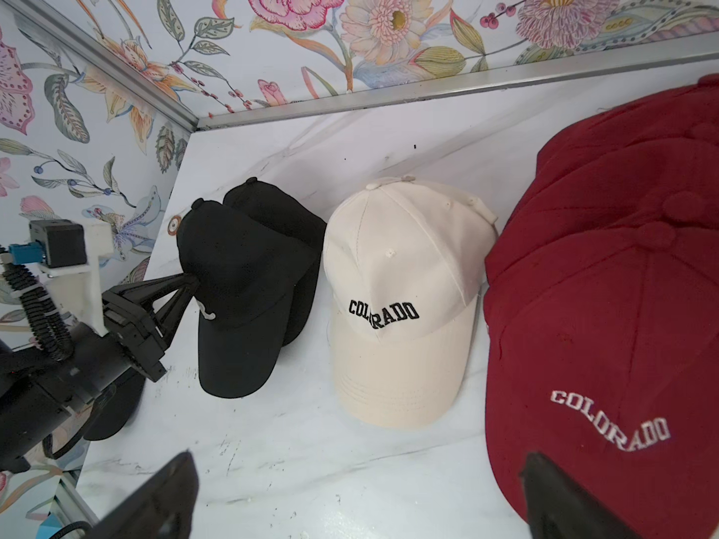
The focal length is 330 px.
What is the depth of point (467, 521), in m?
0.308
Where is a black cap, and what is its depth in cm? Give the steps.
Pixel: (248, 263)
Opposite edges: (199, 364), (256, 222)
Size in pixels = sqrt((256 - 199)^2 + (364 - 222)^2) = 153 px
Physical size: about 17.6 cm
Depth = focal length * physical size / size in pixels = 330 * 17.6 / 153 = 38.0 cm
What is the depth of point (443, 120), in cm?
41.6
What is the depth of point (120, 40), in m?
0.572
